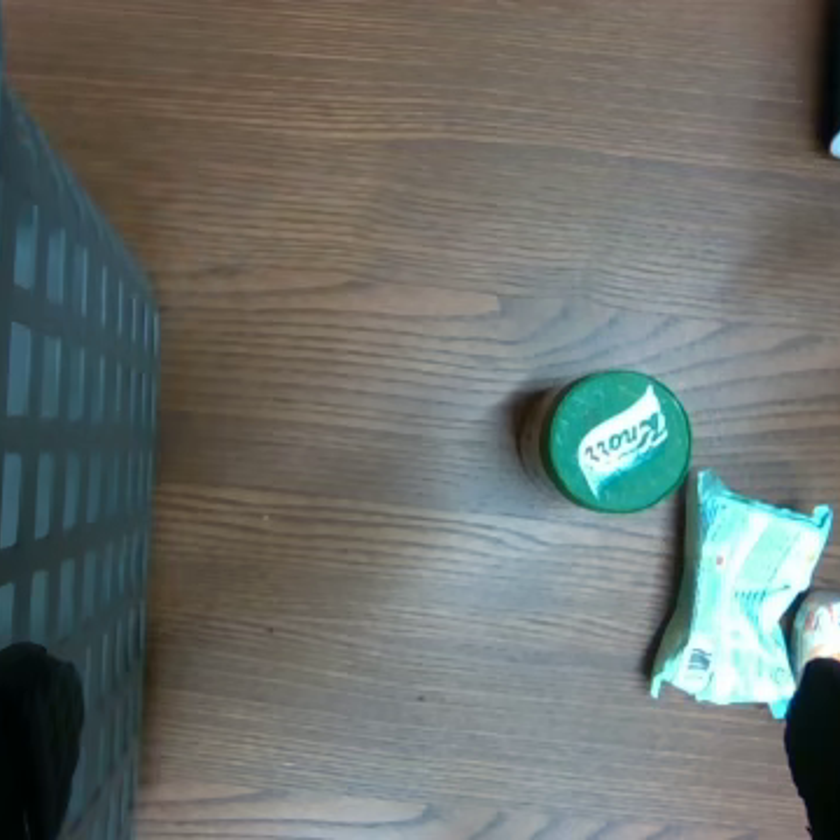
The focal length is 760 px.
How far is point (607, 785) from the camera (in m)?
0.419
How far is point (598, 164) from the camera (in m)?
0.432
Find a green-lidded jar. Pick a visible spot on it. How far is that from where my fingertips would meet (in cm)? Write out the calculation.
Where the fingertips would meet: at (417, 690), depth ≈ 9.5 cm
Green-lidded jar: at (605, 432), depth ≈ 33.6 cm
Forward = object depth - fingertip depth = 33.6 - 9.5 = 24.1 cm
Right of the fingertips ≈ 8.1 cm
Down from the fingertips ≈ -2.9 cm
Straight-line distance = sqrt(forward^2 + right^2 + down^2) = sqrt(24.1^2 + 8.1^2 + (-2.9)^2) = 25.6 cm
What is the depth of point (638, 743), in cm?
42.0
